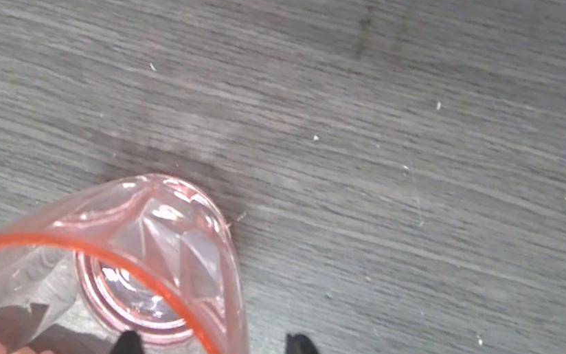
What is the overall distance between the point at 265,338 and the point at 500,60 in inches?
5.09

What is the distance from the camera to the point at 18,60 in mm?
165

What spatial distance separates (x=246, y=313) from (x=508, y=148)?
111mm

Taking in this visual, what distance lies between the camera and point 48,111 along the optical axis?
17.0 centimetres

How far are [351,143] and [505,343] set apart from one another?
8.8cm

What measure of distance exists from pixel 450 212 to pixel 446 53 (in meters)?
0.053

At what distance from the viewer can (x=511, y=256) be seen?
18.5 cm

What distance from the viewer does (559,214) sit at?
18.1cm

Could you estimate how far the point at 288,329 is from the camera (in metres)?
0.191

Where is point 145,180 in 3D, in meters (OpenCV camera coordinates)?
(-0.054, 0.001, 0.177)

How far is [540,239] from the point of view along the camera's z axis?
184mm

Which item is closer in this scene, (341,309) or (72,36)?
(72,36)

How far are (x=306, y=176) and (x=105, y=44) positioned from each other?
9.0 cm

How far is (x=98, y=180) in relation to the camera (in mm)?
177

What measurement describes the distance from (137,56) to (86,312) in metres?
0.098

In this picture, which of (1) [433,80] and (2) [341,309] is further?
(2) [341,309]

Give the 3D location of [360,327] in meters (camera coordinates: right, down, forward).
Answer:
(0.027, 0.051, 0.191)

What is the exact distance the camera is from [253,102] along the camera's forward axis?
0.560 ft

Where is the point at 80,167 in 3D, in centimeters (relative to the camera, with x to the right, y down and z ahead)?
(-8.1, -0.4, 17.6)

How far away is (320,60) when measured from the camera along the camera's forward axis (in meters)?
0.167
